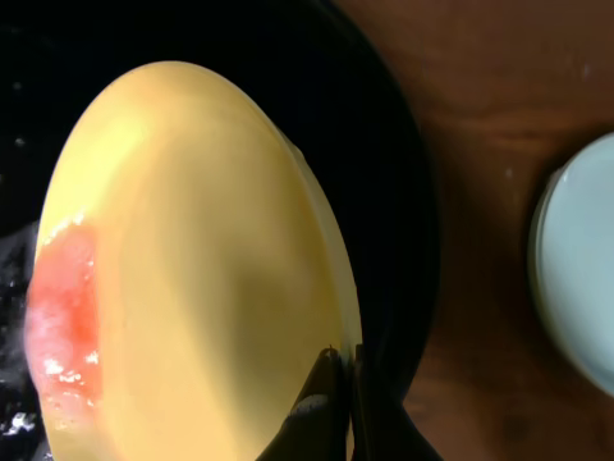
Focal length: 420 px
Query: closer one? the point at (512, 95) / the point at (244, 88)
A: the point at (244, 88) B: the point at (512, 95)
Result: A: the point at (244, 88)
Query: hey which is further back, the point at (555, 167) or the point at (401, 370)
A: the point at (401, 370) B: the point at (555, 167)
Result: B: the point at (555, 167)
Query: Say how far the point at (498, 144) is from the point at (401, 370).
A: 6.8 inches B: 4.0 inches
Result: A: 6.8 inches
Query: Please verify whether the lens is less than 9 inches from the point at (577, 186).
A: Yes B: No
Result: B: No
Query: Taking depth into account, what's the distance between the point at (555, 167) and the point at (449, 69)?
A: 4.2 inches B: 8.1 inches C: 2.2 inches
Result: A: 4.2 inches
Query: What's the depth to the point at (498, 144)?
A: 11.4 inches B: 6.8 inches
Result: A: 11.4 inches
